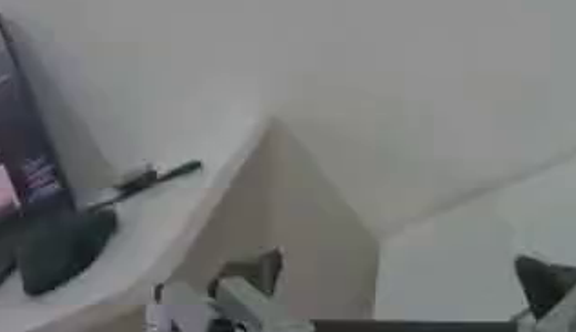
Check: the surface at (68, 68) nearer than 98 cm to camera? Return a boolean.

true

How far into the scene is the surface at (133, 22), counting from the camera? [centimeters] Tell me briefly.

From the viewpoint of this photo, the surface at (133, 22) is 70.3 cm away.

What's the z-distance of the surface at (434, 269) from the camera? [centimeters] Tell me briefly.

The camera is separated from the surface at (434, 269) by 63.1 cm.

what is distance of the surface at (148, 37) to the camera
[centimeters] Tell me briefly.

The z-distance from the camera to the surface at (148, 37) is 70.8 cm.

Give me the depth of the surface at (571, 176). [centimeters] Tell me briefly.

The surface at (571, 176) lies at roughly 63.2 cm from the camera.

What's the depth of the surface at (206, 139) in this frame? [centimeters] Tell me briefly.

From the viewpoint of this photo, the surface at (206, 139) is 71.6 cm away.

